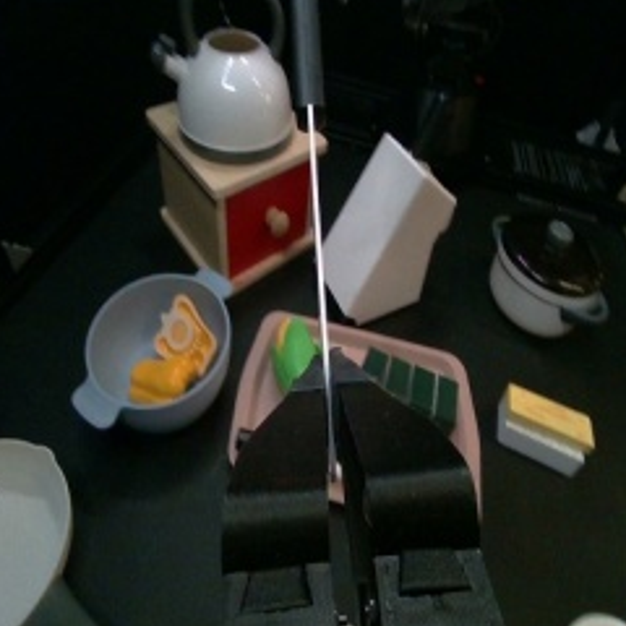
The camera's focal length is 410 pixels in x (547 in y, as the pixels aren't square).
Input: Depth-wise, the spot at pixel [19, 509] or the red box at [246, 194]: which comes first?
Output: The spot at pixel [19, 509]
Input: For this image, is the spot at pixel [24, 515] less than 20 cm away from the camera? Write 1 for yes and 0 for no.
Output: 0
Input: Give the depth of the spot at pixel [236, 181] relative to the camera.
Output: Approximately 37.5 cm
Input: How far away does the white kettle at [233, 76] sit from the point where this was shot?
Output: Approximately 36.6 cm
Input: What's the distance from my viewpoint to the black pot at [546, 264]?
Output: Approximately 40.6 cm
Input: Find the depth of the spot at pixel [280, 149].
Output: Approximately 41.4 cm
